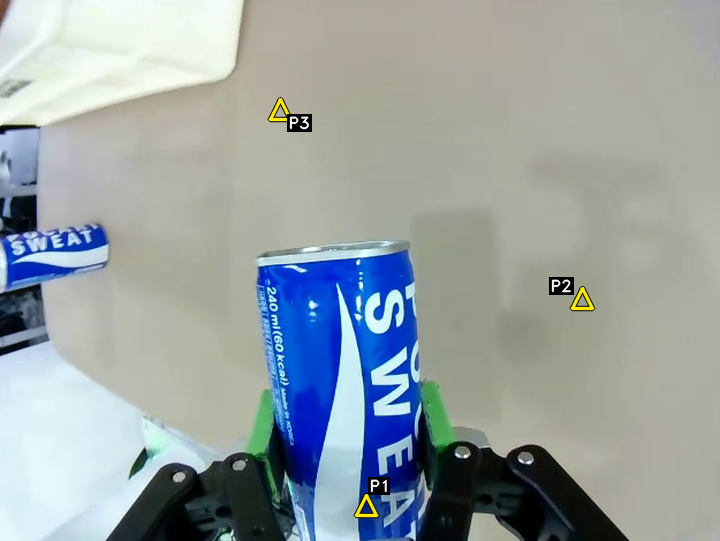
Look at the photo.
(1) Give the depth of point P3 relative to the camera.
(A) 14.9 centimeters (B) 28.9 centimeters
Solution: B
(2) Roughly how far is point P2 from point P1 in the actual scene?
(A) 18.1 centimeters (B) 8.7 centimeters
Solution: A
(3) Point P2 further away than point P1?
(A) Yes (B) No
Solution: A
